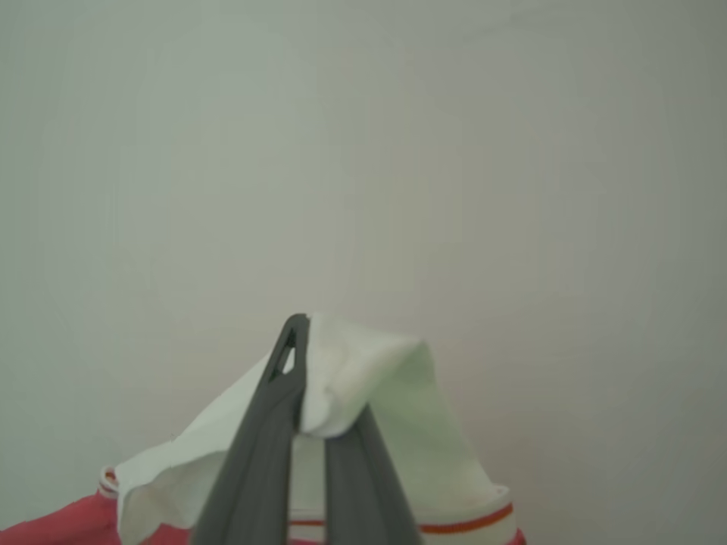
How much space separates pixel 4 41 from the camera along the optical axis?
0.37 m

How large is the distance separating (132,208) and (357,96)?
274mm

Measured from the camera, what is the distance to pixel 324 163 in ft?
1.03

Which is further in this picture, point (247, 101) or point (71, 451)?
point (71, 451)

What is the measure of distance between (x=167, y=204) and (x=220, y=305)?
12.2 centimetres

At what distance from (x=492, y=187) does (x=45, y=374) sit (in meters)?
0.55

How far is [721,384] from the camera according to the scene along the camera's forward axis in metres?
0.27

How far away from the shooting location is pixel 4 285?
1.330 feet

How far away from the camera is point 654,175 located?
25.3 centimetres

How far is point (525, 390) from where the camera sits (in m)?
0.31

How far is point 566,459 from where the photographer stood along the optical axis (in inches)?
12.16

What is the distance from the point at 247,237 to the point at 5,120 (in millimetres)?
326

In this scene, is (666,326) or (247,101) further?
(247,101)

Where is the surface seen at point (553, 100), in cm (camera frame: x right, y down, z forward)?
(12.0, -10.9, 25.9)

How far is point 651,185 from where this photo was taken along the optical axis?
255 mm

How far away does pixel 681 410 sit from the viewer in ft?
0.91

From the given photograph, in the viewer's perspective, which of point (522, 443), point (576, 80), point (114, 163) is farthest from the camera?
point (114, 163)

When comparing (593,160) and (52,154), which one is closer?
(593,160)

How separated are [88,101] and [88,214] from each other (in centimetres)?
12.1

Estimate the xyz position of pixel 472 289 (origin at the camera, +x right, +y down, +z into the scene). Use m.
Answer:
(0.083, 0.014, 0.301)

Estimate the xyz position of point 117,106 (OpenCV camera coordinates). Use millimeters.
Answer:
(-257, -176, 371)

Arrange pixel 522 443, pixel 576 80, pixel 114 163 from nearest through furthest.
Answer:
pixel 576 80, pixel 522 443, pixel 114 163

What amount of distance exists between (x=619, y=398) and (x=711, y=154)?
170 millimetres
